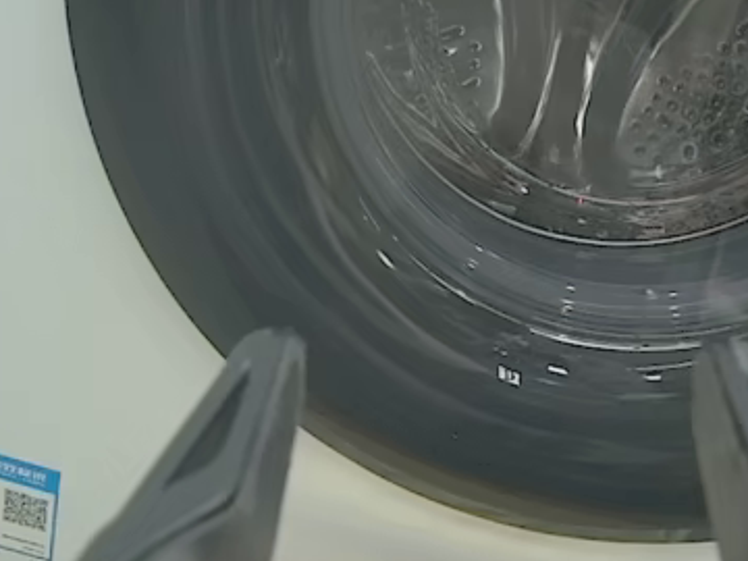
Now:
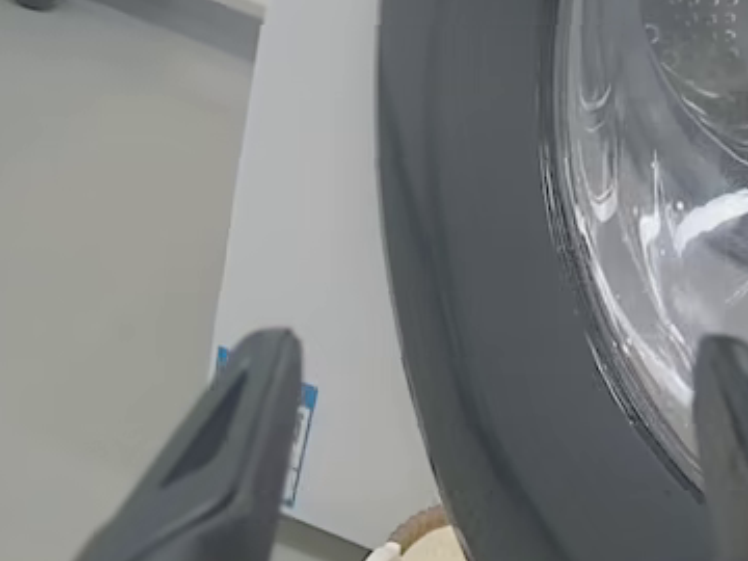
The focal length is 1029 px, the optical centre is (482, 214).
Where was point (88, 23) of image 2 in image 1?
out of view
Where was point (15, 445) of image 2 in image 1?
out of view
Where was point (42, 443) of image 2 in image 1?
out of view
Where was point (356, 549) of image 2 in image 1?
out of view
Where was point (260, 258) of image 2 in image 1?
out of view
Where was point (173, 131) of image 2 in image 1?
out of view
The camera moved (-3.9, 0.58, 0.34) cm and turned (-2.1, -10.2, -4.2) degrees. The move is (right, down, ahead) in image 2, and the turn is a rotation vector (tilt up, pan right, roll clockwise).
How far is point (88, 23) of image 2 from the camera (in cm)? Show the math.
Same point in image 1: out of view, so can't triangulate
Depth ≈ 120.8 cm
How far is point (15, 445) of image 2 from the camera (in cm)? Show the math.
Same point in image 1: out of view, so can't triangulate
Depth ≈ 67.0 cm
